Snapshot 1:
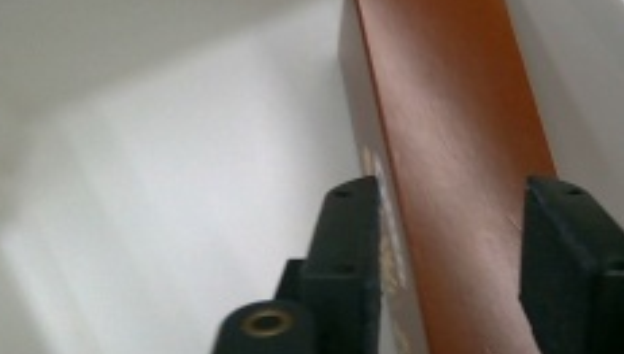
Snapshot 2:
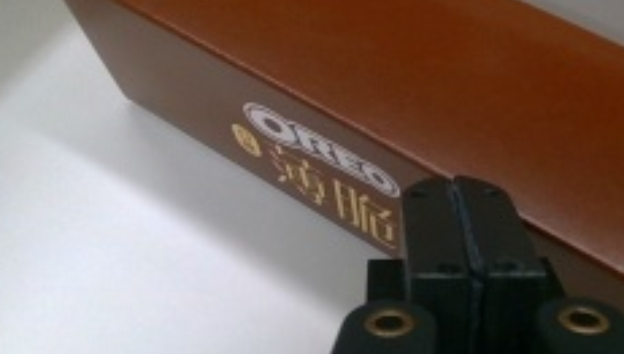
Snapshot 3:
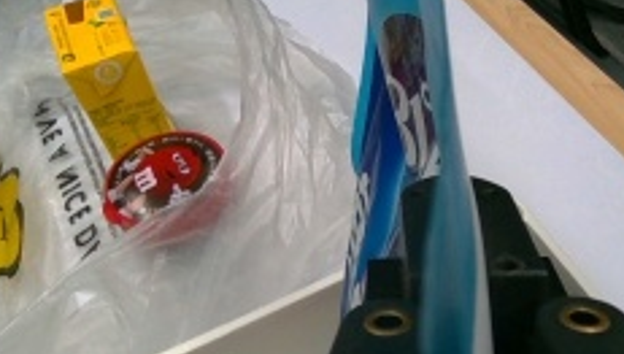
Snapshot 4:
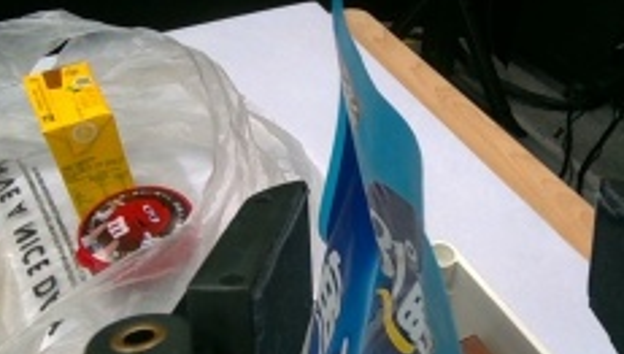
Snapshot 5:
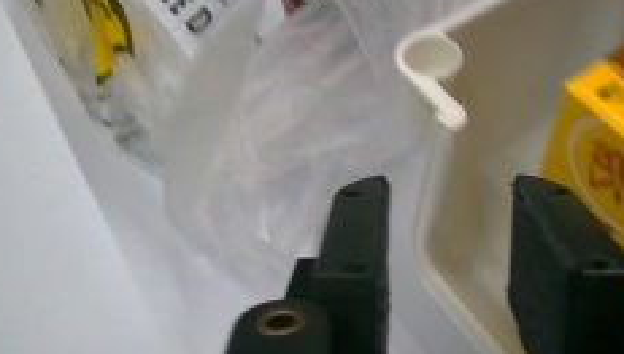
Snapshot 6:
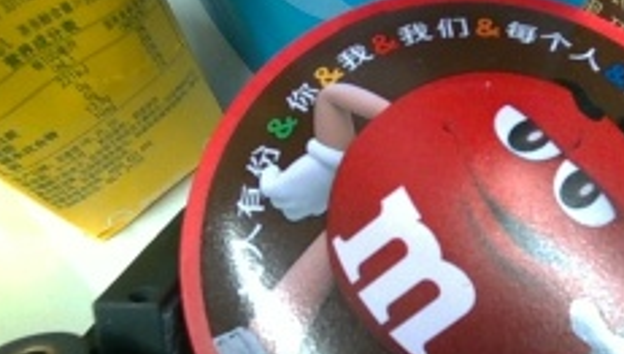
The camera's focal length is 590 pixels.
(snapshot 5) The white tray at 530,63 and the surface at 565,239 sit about 142mm from each other.
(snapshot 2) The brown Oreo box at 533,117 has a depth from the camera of 114mm.
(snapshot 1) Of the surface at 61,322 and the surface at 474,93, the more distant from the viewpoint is the surface at 61,322.
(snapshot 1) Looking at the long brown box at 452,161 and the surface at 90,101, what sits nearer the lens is the long brown box at 452,161.
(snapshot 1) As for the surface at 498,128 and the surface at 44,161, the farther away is the surface at 44,161.
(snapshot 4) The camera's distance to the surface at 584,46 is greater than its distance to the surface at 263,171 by 1213mm.
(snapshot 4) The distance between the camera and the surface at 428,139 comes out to 526mm.
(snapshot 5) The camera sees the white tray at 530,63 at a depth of 201mm.
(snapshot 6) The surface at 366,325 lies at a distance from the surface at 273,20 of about 76mm.
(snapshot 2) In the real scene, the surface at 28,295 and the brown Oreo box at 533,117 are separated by 137mm, point to point.
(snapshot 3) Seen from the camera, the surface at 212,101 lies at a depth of 463mm.
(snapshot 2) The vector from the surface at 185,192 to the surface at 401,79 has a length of 81mm.
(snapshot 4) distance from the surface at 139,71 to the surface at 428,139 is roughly 245mm
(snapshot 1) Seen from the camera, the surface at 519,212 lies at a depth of 158mm.
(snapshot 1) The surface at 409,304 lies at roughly 162mm from the camera.
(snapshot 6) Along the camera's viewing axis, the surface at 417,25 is 76mm out.
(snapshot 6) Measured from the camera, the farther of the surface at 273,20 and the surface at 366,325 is the surface at 273,20.
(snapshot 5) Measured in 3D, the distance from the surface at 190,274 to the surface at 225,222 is 44mm.
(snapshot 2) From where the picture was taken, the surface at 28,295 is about 167mm away.
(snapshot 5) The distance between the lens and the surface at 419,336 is 202mm.
